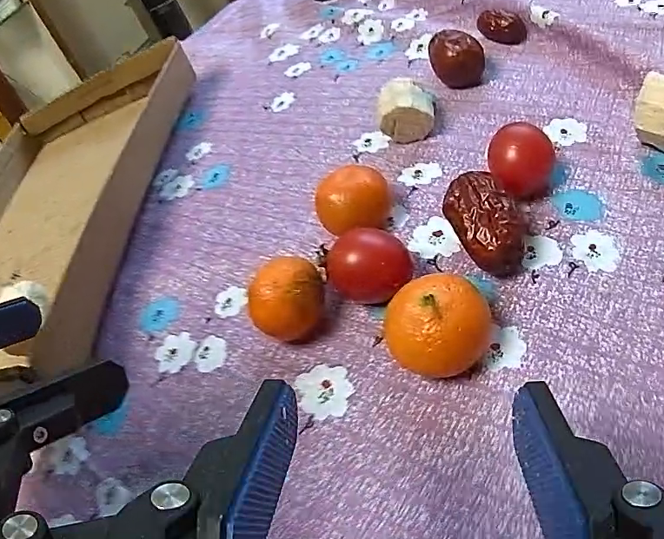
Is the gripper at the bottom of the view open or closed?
Open
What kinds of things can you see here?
Small oranges, red tomatoes, dried dates, pale cut chunks, a cardboard box, flowered cloth and gripper fingers
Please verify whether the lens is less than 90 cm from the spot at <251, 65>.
Yes
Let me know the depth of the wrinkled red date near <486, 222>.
19.1 cm
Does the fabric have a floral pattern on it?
Yes, it does
